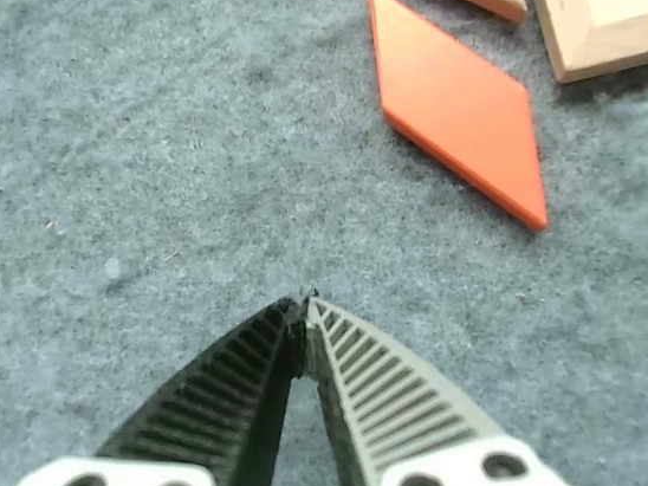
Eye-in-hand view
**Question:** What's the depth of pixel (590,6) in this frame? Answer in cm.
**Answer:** Around 13 cm.

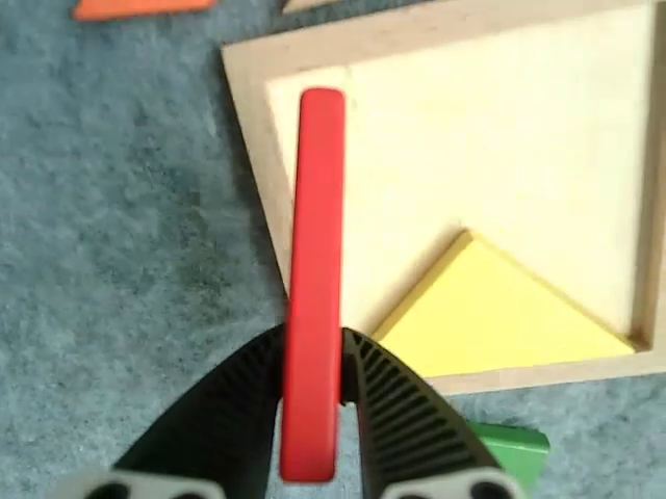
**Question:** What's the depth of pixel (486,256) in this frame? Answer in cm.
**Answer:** Around 14 cm.

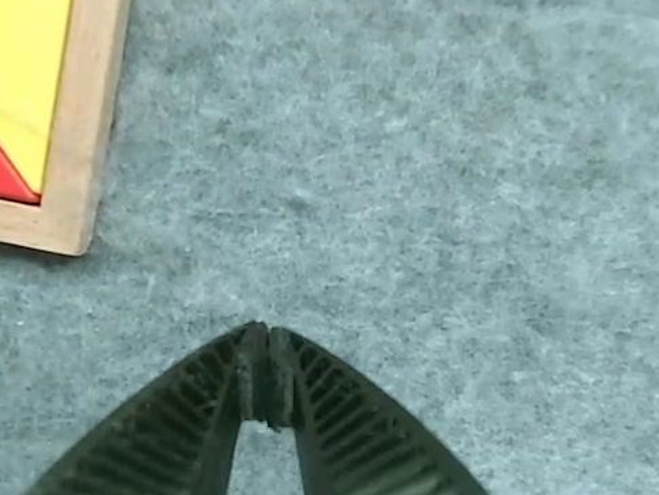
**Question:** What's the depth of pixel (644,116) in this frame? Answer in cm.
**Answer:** Around 15 cm.

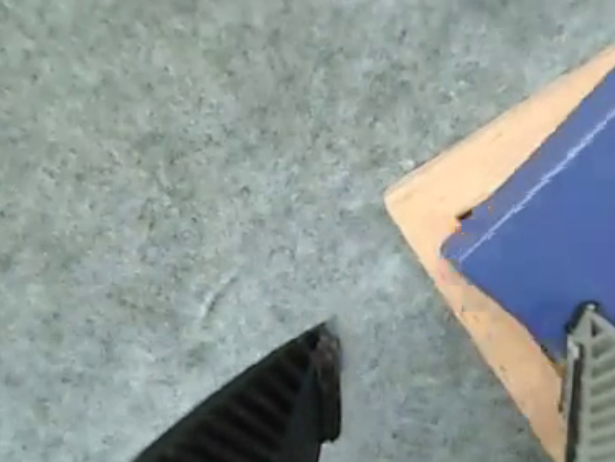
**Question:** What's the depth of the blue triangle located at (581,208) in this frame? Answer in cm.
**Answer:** Around 11 cm.

